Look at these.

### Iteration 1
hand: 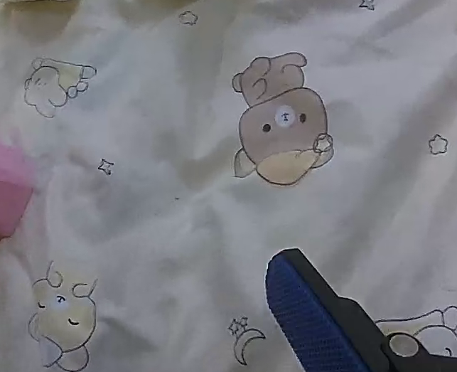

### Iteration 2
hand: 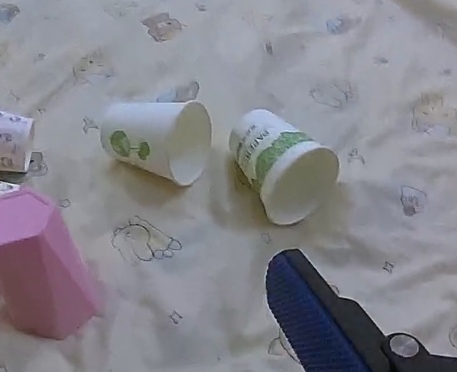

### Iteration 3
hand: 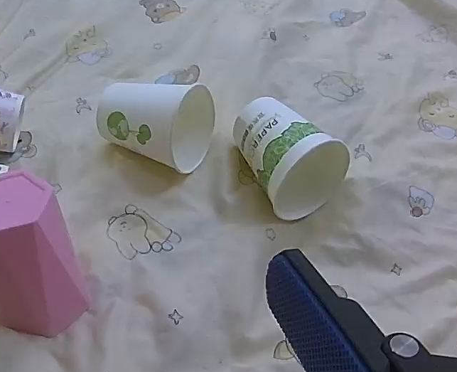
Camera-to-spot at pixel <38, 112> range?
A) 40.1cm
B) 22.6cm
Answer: A) 40.1cm
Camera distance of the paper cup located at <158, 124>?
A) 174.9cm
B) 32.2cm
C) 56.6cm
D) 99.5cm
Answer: B) 32.2cm
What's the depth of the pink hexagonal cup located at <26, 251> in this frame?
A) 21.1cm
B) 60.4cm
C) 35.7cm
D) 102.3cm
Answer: A) 21.1cm
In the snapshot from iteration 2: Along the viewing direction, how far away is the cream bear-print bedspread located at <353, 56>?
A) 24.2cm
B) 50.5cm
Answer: B) 50.5cm
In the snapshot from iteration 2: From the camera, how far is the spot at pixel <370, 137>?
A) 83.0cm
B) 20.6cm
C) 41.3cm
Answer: C) 41.3cm
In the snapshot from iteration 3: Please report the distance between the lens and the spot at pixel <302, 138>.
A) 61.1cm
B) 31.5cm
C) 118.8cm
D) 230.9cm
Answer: B) 31.5cm
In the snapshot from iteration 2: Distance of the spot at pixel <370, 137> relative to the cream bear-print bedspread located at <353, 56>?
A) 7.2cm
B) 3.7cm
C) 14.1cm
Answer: C) 14.1cm
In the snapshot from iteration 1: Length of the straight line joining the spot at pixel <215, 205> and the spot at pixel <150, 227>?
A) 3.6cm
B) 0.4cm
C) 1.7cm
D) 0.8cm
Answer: A) 3.6cm
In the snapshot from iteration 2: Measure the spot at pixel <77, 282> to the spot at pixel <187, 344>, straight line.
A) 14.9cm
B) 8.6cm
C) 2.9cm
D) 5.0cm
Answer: B) 8.6cm
